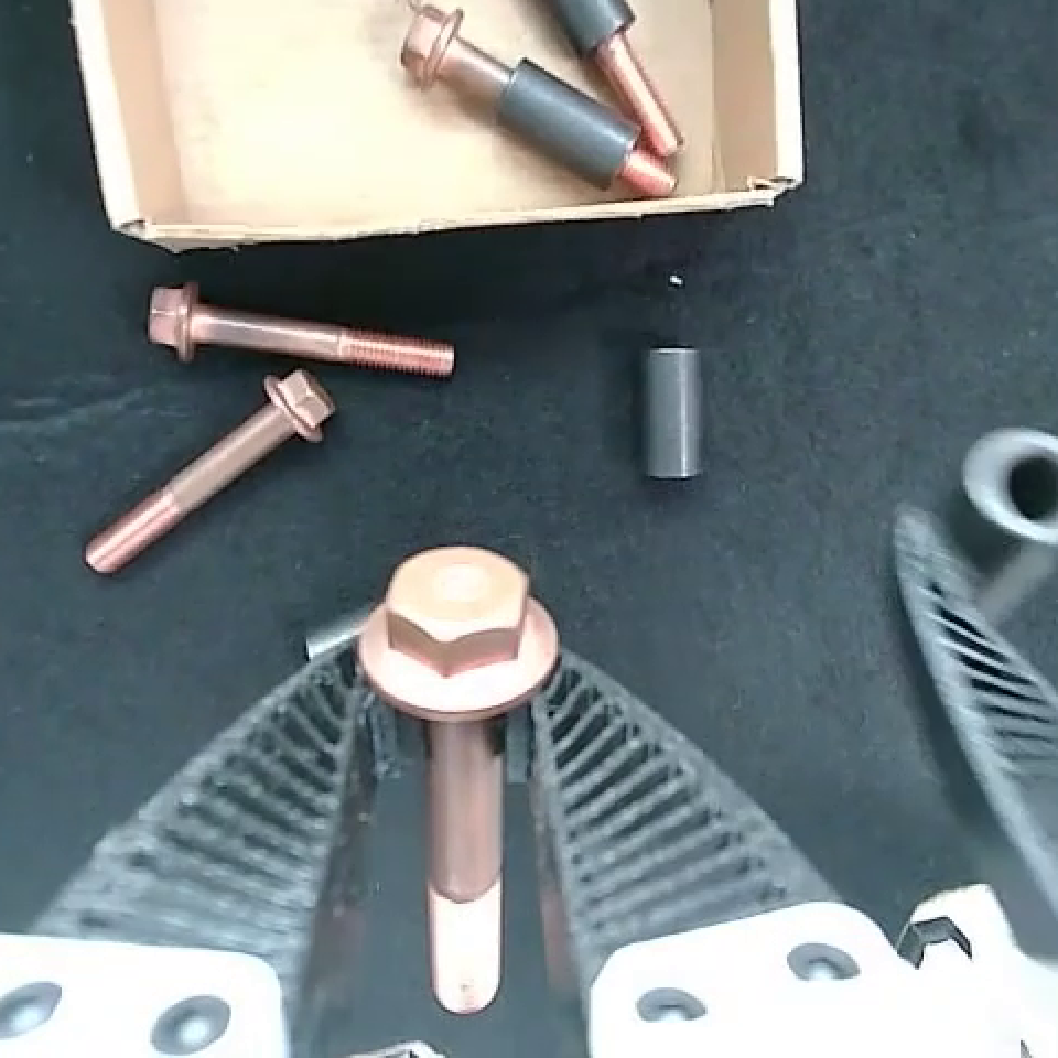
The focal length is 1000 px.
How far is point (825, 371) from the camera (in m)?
0.271
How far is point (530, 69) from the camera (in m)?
0.236
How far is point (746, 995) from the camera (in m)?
0.073
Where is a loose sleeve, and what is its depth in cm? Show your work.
Position in the image: (673, 413)
Edge pixels: (670, 347), (670, 479)
Span in the image = 479 - 347 = 132 px
Physical span ~ 3.4 cm
Distance from the camera = focal length * physical span / span in the image = 1000 * 3.4 / 132 = 25.8 cm
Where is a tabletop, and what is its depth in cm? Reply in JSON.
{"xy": [1001, 199], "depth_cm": 26.8}
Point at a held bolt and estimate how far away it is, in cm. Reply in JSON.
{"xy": [450, 836], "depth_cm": 12.9}
